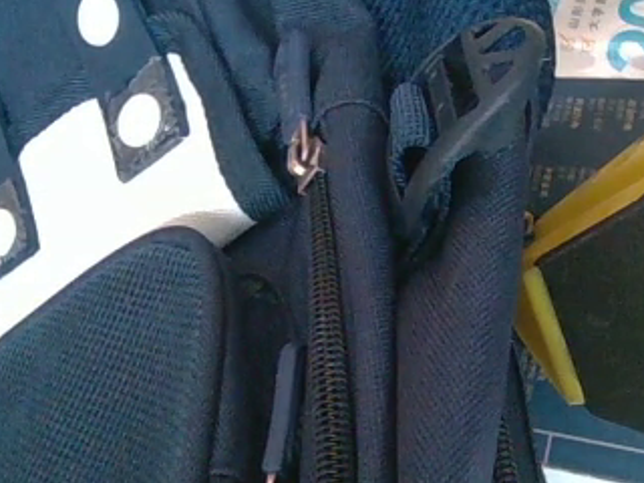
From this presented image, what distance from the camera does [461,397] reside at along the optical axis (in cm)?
11.9

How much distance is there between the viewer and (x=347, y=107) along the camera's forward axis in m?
0.174

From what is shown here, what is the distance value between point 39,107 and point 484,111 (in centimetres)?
15.0

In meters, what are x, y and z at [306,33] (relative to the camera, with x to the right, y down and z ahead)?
(-0.003, -0.050, 0.199)

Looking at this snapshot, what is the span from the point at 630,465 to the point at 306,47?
0.459 feet

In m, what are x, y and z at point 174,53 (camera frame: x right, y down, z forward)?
(-0.038, -0.048, 0.216)

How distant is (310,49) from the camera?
0.196 metres

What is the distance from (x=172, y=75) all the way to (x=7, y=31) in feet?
0.210

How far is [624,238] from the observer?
0.138 metres

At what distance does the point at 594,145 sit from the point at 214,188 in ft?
0.409

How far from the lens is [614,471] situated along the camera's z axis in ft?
0.689

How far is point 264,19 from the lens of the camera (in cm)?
22.0

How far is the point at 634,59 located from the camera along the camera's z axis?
26.5 cm

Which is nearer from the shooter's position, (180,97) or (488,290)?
(488,290)

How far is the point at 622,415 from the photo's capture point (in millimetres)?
156

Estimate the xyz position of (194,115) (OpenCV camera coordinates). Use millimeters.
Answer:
(-32, -31, 210)

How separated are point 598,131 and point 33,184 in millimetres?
173

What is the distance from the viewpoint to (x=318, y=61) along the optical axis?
19.3cm
